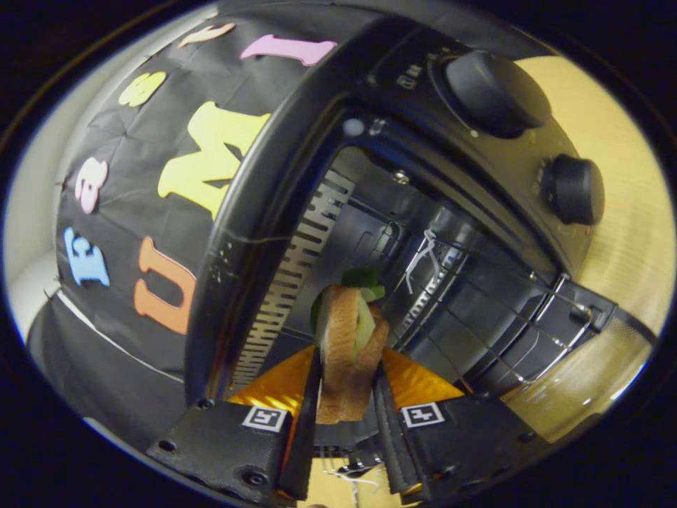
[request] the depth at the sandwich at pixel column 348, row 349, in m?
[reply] It's roughly 0.110m from the lens.
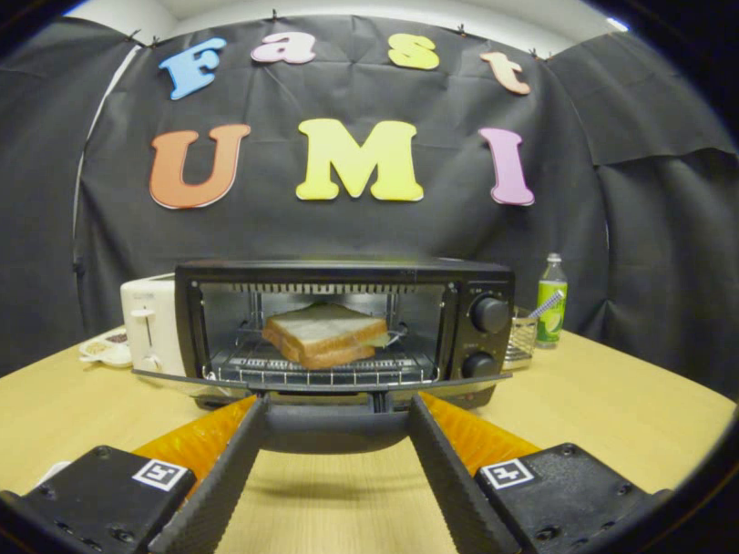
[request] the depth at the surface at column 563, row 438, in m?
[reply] It's roughly 0.214m from the lens.
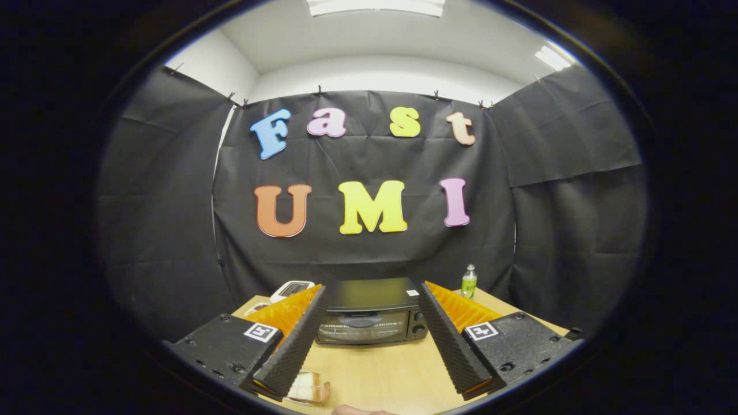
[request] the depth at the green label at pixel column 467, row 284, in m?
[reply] It's roughly 0.633m from the lens.
